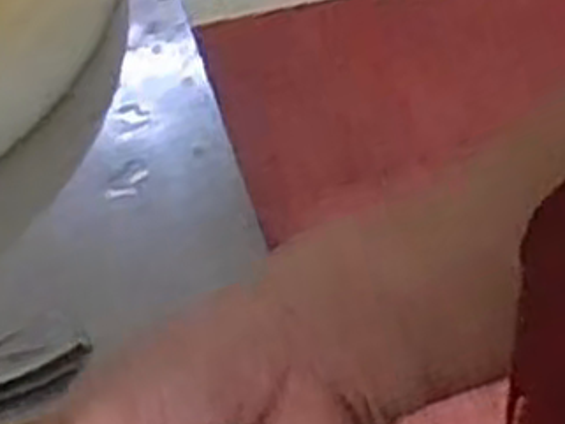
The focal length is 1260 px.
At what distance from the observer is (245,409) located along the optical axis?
352 mm

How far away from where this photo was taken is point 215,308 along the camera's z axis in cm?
36.4

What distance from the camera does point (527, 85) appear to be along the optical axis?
1.862 meters

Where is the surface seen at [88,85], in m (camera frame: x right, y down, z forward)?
(-0.100, -0.066, 0.647)

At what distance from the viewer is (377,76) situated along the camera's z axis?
5.854 ft

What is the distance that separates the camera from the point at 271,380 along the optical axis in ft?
1.164

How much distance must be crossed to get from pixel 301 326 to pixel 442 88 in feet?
4.913

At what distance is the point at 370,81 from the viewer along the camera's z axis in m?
1.780

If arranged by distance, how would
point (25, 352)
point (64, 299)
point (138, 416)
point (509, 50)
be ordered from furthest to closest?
1. point (509, 50)
2. point (64, 299)
3. point (25, 352)
4. point (138, 416)

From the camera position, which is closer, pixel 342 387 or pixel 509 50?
pixel 342 387

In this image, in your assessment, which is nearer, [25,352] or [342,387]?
[342,387]

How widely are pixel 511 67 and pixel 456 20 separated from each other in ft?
0.346

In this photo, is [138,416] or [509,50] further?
[509,50]

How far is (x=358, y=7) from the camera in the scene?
5.824ft

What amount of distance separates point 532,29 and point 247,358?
5.141ft

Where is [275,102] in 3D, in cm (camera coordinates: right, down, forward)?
(-1.1, -14.8, 172.8)

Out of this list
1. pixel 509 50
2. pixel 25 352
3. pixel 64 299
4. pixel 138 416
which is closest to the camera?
pixel 138 416

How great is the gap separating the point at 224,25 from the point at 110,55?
3.531ft

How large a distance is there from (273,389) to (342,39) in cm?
144.3

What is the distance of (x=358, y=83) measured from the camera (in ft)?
5.812

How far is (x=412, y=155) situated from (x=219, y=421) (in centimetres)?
147.6

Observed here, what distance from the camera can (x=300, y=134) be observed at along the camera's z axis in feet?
5.697

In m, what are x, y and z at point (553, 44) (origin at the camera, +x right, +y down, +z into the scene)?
(0.381, -0.236, 1.861)
